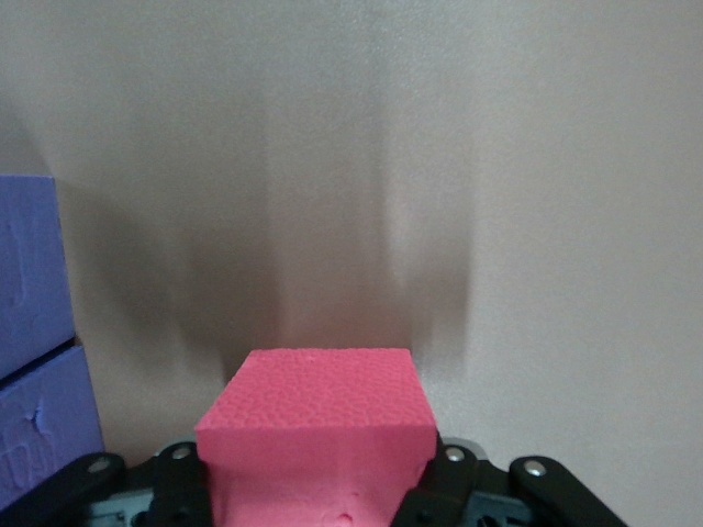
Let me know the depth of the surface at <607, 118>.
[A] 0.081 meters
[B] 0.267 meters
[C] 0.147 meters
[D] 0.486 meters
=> [C] 0.147 meters
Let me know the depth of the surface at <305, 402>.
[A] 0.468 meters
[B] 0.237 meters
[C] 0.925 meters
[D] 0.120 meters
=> [D] 0.120 meters
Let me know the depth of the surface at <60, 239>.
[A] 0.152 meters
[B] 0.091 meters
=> [A] 0.152 meters
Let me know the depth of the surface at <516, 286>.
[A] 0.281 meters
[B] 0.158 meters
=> [B] 0.158 meters
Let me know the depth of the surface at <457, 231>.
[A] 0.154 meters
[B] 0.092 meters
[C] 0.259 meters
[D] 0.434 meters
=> [A] 0.154 meters
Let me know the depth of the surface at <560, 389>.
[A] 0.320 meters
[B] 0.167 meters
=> [B] 0.167 meters
